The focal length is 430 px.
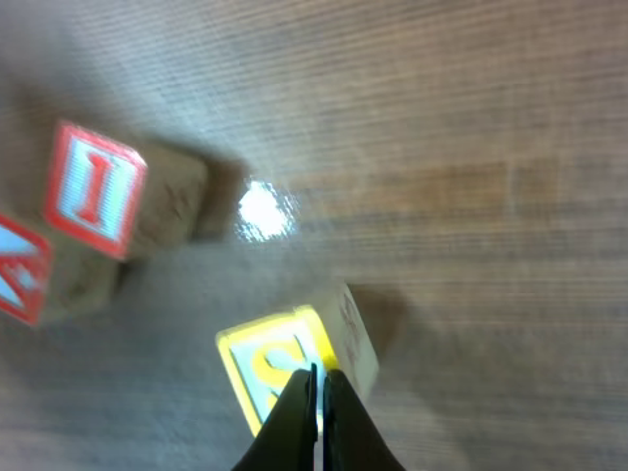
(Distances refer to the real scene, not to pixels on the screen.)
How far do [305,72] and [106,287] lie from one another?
3.97 inches

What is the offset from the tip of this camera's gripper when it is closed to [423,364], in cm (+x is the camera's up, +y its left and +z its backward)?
(-0.3, -3.1, -2.8)

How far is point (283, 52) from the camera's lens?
12.6 centimetres

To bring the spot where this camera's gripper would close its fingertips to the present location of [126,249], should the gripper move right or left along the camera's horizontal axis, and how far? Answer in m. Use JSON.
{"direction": "left", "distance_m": 0.052}

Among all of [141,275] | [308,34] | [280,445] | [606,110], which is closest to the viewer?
[280,445]

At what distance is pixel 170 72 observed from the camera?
0.139 m

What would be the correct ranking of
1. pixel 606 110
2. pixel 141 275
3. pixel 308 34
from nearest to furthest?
pixel 606 110, pixel 308 34, pixel 141 275

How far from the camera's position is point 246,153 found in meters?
0.133

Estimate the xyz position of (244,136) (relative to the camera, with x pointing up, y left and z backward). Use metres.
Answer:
(0.031, 0.022, -0.133)

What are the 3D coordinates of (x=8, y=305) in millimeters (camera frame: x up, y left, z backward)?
(-22, 95, -131)

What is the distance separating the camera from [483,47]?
0.357ft

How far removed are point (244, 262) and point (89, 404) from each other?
92mm

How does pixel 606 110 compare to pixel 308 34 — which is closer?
pixel 606 110

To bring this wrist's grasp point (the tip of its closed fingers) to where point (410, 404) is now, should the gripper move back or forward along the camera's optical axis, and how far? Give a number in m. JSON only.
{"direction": "forward", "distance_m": 0.031}

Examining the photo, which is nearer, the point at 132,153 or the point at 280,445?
the point at 280,445

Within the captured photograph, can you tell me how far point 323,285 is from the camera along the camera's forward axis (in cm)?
13.0

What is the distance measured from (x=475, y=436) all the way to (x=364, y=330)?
4.4 cm

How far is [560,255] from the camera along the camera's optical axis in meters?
0.109

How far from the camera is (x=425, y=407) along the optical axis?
0.408ft

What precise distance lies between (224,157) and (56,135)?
0.071m

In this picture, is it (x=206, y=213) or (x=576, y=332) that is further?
(x=206, y=213)

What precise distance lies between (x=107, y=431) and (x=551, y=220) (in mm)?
172

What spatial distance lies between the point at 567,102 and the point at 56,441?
8.57 inches

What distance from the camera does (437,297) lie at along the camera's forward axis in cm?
12.0

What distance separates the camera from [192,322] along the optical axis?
147 mm

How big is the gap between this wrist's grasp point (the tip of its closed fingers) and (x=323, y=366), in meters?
0.006

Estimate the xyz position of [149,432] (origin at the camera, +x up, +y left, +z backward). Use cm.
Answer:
(-7.4, 6.1, -15.8)
